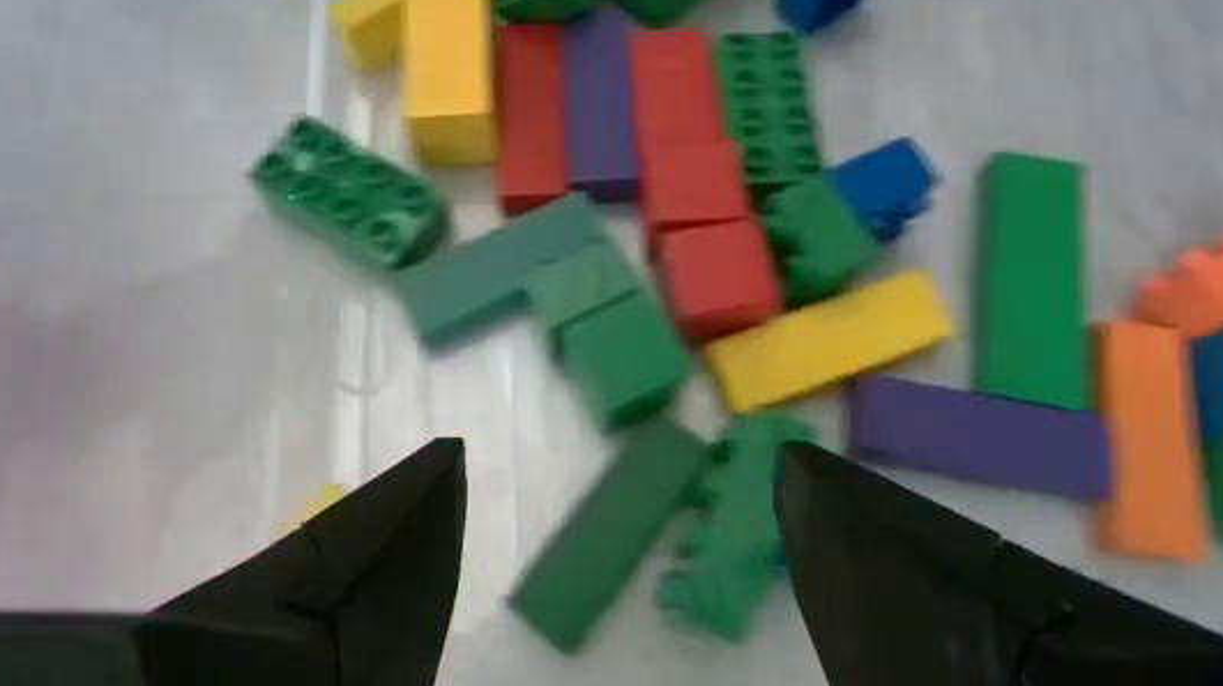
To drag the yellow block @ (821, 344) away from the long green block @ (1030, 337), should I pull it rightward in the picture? no
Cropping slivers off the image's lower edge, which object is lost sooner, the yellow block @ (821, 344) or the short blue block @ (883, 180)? the yellow block
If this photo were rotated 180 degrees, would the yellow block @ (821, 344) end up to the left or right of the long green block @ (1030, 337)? right
